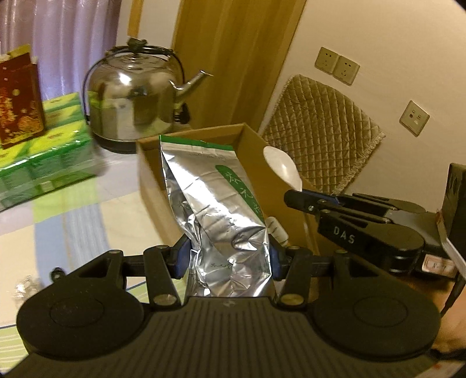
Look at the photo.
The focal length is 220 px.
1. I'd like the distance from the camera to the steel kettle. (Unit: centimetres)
Around 39.4 cm.
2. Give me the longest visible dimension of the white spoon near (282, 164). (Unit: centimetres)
About 6.1 cm, I think.
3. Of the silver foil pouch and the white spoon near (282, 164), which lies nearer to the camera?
The silver foil pouch is nearer.
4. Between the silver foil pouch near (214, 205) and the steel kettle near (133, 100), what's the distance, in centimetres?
Close to 37.6 cm.
